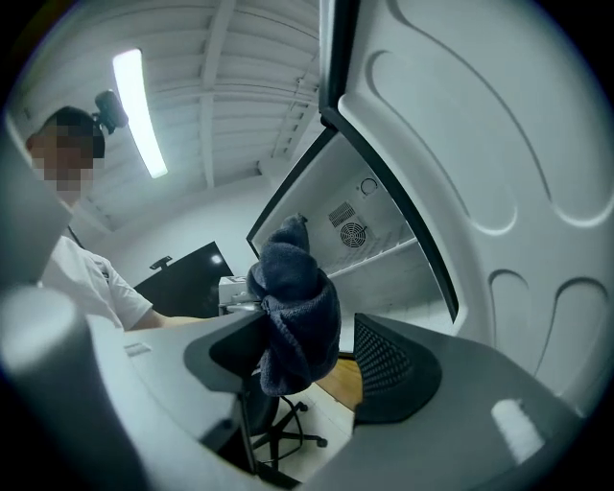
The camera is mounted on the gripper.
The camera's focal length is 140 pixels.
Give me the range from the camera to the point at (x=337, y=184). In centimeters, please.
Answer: 38.6
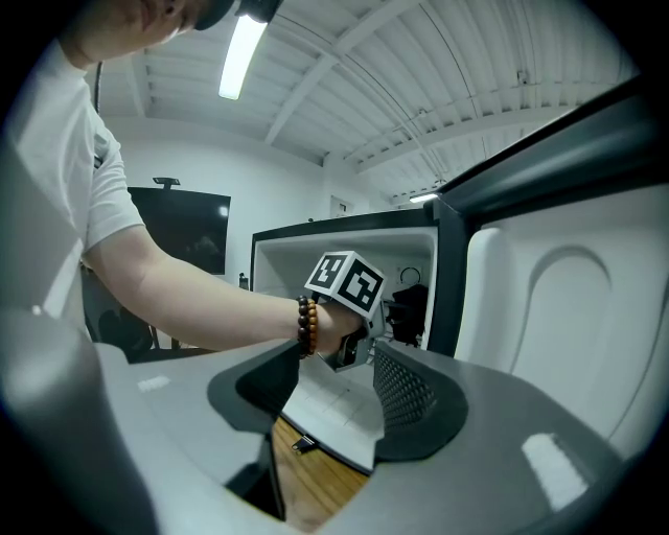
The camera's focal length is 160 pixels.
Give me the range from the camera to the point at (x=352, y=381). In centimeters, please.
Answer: 41.9
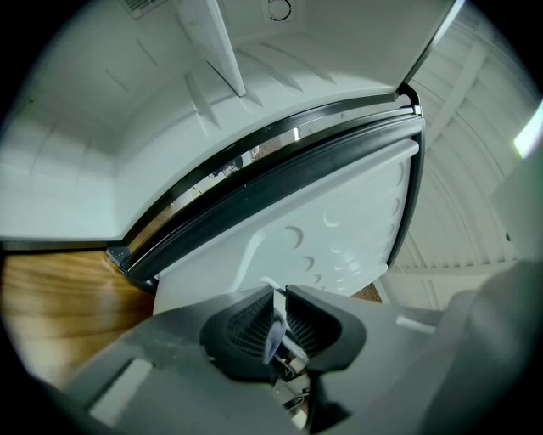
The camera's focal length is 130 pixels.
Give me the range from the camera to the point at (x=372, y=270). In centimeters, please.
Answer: 29.0
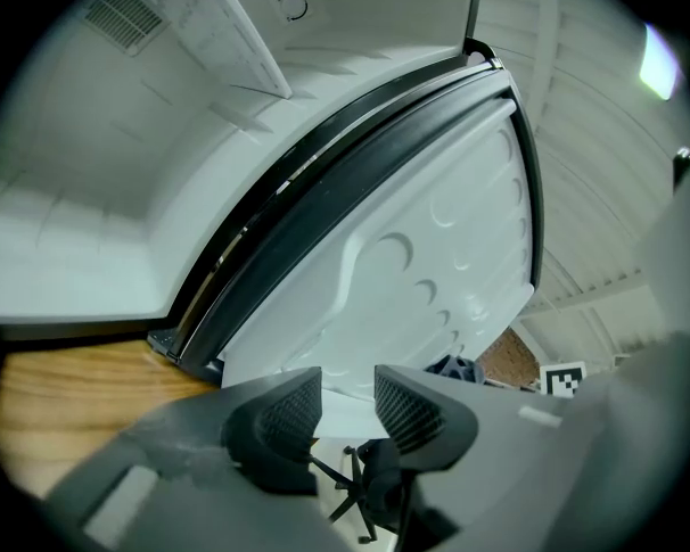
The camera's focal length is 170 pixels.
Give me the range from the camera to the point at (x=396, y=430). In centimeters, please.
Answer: 7.5
